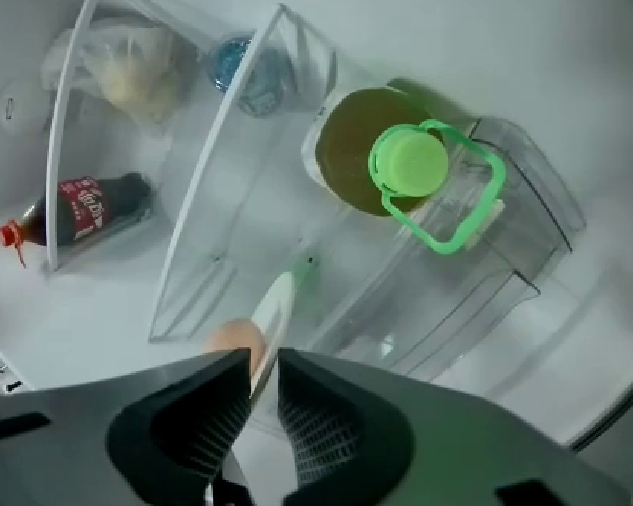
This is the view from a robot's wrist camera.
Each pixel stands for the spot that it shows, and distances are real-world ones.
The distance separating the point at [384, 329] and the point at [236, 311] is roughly 12.0 inches.
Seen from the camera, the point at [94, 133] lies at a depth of 13.2 inches.
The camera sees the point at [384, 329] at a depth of 7.0 inches.
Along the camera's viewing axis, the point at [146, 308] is 11.4 inches out.
